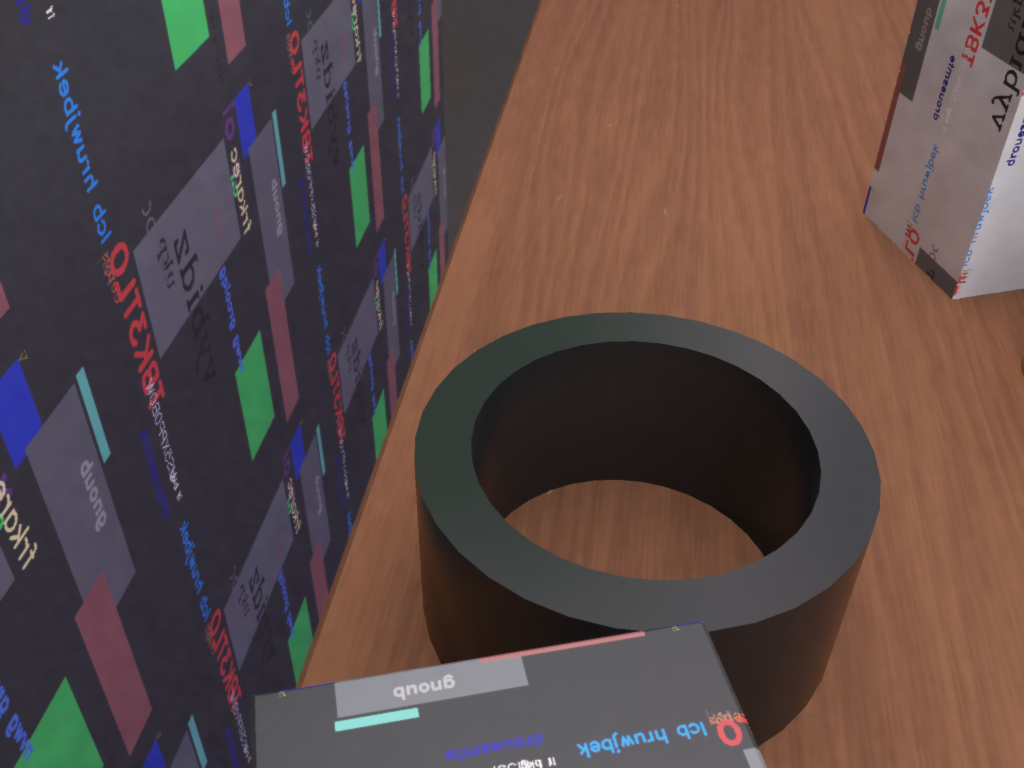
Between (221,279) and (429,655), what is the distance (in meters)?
0.522

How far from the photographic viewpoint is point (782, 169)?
43.1 centimetres

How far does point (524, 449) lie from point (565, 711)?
128 mm

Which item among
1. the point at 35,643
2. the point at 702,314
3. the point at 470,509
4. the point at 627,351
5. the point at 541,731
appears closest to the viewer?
the point at 541,731

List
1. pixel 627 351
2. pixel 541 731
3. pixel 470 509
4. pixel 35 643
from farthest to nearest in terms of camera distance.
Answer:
pixel 35 643, pixel 627 351, pixel 470 509, pixel 541 731

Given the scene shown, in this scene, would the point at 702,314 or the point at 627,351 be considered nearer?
the point at 627,351

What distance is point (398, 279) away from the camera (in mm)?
1261

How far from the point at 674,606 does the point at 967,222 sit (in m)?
0.214

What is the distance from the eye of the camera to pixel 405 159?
1.233 meters

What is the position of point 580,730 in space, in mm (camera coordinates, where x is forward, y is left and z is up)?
(140, -9, -47)

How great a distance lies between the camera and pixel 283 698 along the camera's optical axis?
143 millimetres

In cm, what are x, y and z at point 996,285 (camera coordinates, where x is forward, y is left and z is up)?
(35.9, -16.7, 3.4)

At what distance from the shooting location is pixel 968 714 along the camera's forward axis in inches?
9.16

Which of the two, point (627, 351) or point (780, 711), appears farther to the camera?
point (627, 351)

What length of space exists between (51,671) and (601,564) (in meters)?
0.395

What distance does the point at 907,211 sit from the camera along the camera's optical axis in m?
0.375

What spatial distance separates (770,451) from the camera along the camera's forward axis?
0.253 meters

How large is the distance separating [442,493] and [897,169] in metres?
0.244

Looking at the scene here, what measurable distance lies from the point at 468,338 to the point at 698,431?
9.6 centimetres

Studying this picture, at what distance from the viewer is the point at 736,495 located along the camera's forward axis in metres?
0.271

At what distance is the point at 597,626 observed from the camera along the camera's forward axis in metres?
0.192

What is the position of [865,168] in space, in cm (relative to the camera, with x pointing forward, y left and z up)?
(43.3, -14.7, 8.9)

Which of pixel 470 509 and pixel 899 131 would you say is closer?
pixel 470 509
